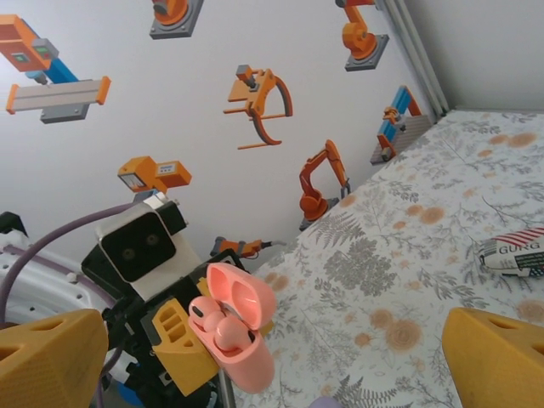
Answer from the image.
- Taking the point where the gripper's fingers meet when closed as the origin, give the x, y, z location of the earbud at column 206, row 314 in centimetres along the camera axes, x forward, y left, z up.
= (9.0, 3.7, -2.7)
